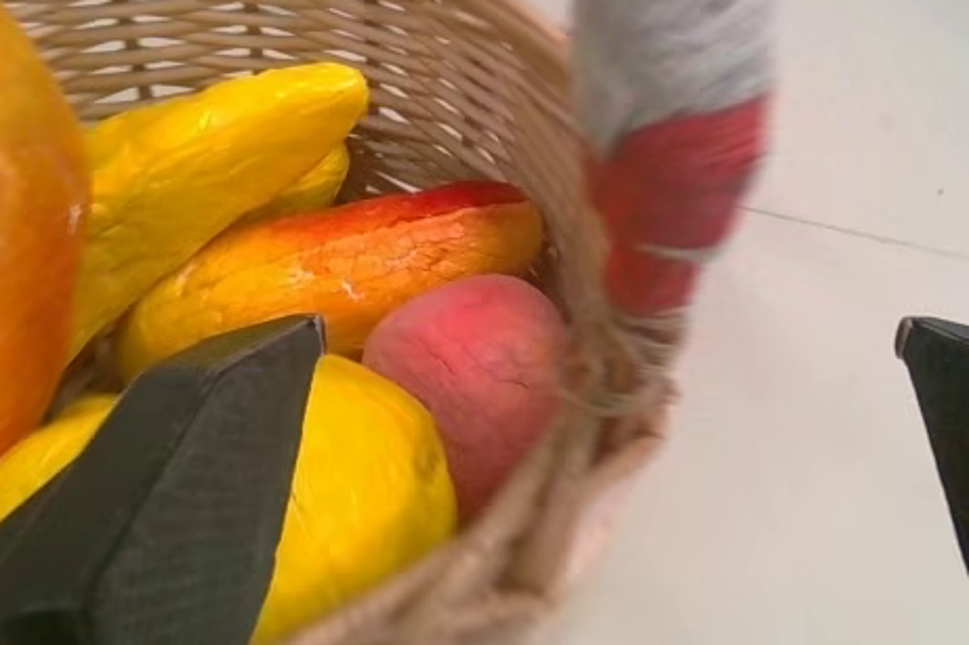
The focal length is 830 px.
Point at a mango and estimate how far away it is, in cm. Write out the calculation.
Pixel: (347, 261)
Endpoints: (119, 327), (541, 238)
Size in the image = √((541 − 119)² + (327 − 238)²) = 431 px
Actual size ≈ 11.2 cm
Depth = focal length × actual size / size in the image = 830 × 11.2 / 431 = 21.6 cm
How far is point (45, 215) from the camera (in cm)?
16.9
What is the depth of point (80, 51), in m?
0.234
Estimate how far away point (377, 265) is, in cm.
21.7
